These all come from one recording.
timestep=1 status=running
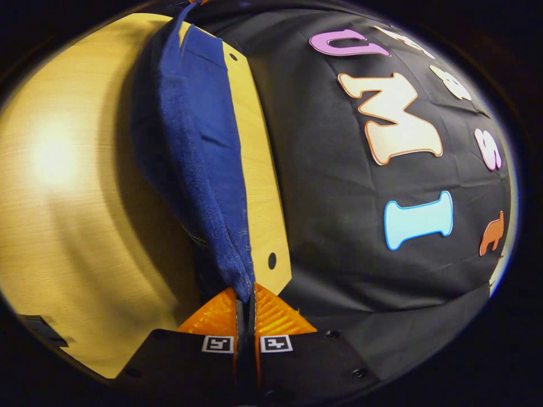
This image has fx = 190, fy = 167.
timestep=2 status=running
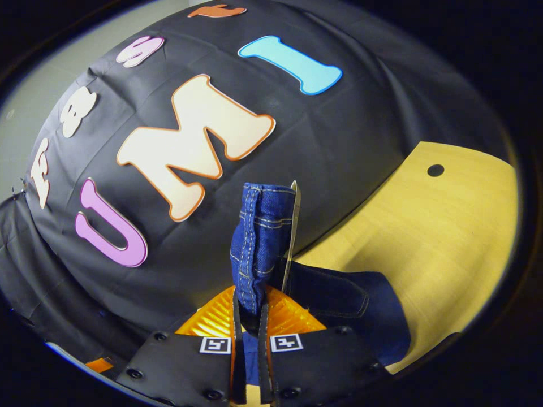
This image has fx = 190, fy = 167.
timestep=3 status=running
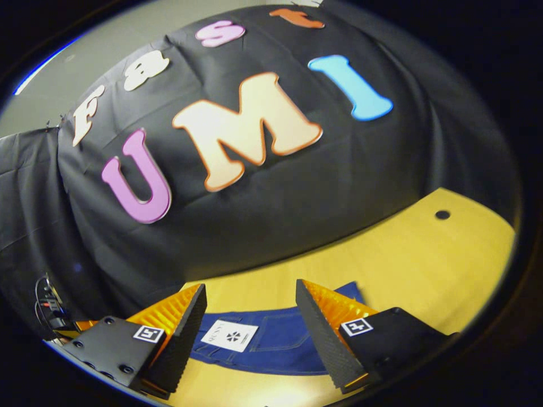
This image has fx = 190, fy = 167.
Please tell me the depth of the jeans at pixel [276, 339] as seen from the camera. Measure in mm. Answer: 271
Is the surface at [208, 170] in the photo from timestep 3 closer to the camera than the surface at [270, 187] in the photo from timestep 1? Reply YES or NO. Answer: YES
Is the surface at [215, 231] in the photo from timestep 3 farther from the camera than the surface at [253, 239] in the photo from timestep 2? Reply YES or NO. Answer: YES
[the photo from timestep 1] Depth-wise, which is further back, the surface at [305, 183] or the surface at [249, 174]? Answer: surface at [305, 183]
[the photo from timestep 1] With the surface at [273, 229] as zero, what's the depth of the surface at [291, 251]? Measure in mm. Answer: 99
